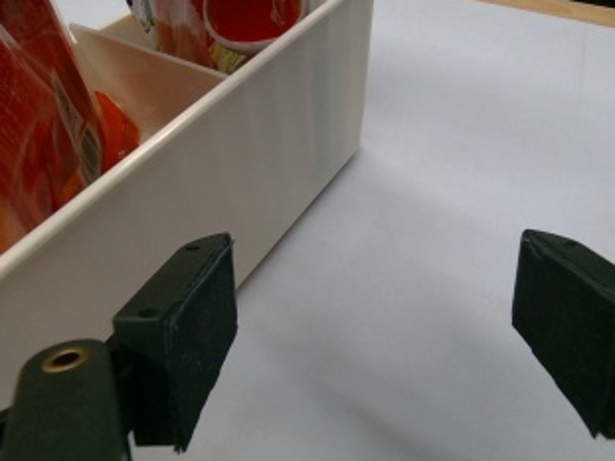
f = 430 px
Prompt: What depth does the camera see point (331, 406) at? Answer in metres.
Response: 0.150

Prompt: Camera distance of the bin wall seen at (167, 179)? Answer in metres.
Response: 0.109

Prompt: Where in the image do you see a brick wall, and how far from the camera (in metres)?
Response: Not in this picture

